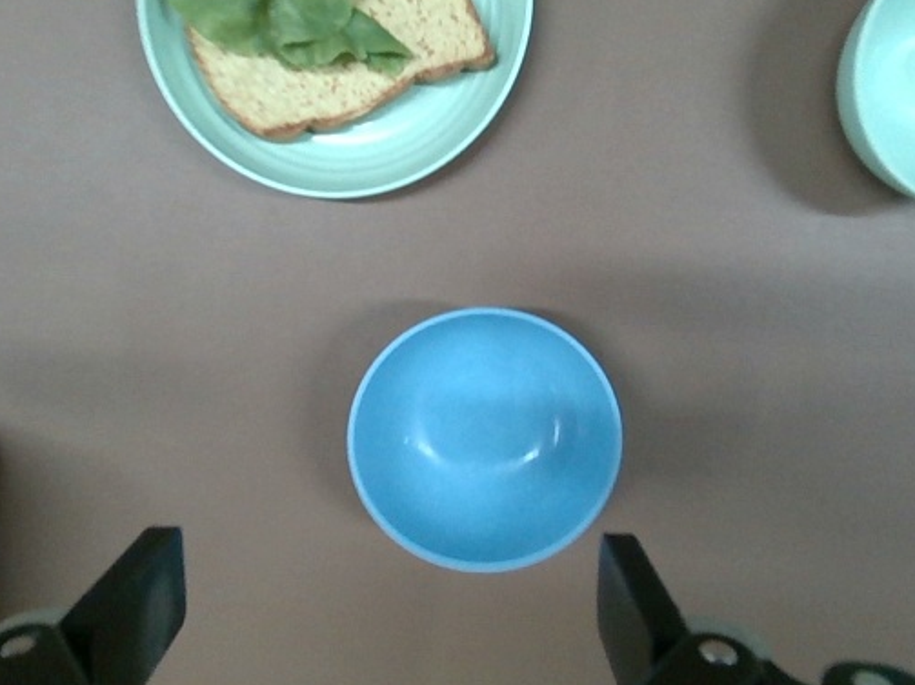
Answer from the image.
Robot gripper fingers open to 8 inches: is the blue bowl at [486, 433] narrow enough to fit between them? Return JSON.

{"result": true}

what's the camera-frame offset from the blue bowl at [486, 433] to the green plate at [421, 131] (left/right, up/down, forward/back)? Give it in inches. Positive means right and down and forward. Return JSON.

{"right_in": -1.4, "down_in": -6.5, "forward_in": -0.7}

